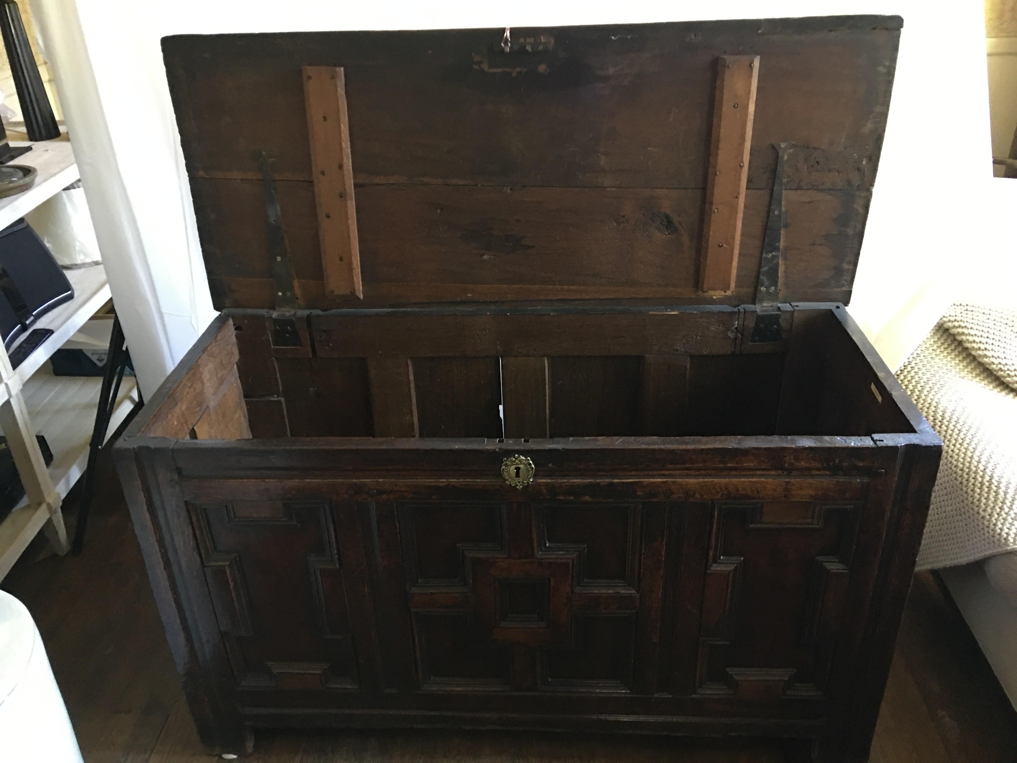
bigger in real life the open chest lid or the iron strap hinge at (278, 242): open chest lid
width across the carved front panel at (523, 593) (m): 0.3
